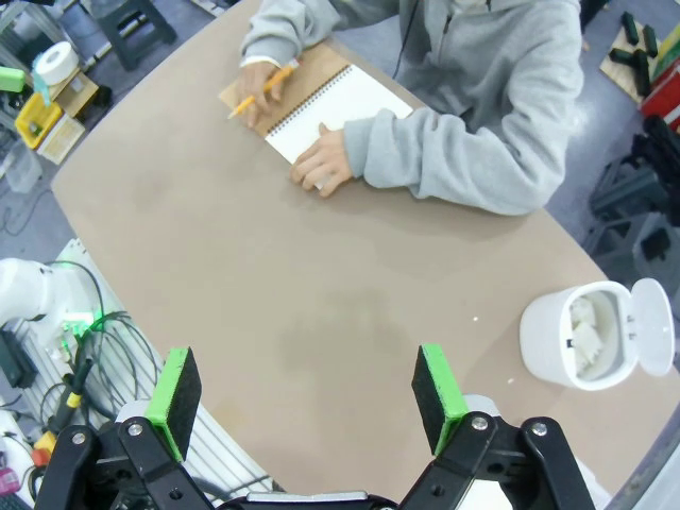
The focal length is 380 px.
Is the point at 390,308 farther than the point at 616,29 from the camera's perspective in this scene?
No

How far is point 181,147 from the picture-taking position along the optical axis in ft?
2.028

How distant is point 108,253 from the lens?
1.945 feet

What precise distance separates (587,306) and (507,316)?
12.4 cm

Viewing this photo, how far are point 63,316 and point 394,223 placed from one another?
0.650 meters

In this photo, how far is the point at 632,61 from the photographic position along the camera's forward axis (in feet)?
4.916

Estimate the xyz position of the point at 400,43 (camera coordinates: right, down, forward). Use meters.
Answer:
(0.291, -1.063, 1.638)

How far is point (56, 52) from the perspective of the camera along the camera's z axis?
129.4 centimetres

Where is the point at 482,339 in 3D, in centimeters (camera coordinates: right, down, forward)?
(21.0, 11.1, 53.4)

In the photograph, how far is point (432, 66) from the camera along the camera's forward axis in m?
0.660

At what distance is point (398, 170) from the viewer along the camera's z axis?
1.678ft

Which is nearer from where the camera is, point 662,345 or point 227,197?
point 662,345

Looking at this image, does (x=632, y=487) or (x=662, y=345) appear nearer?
(x=662, y=345)

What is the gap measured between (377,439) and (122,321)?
55.7 centimetres

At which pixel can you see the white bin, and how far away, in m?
(551,342), 0.423 m

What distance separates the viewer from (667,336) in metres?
0.296

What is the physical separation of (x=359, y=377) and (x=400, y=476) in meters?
0.165

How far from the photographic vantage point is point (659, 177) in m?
1.035
